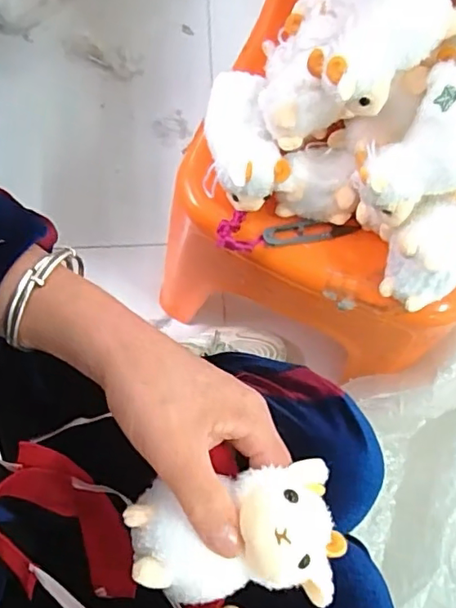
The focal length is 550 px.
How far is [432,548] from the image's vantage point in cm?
60.4

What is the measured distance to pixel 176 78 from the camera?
94.6 cm

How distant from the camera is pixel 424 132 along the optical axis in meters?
0.431

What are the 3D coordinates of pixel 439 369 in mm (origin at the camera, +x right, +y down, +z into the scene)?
(238, 77, 623)

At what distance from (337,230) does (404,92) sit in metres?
0.146

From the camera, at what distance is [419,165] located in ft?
1.434

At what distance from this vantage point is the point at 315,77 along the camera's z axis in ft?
1.493

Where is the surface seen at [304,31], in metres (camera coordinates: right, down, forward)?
(0.066, -0.235, 0.504)

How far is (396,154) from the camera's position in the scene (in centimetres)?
44.6

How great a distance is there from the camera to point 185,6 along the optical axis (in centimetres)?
97.9

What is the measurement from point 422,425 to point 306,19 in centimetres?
49.0

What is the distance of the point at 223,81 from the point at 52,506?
0.398 meters

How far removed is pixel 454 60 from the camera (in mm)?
423

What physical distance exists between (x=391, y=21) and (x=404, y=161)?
9.8 cm

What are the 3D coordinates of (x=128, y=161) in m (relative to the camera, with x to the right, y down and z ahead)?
(-0.167, -0.231, 0.932)

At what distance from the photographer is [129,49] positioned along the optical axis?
947 millimetres

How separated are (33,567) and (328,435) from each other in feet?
0.676
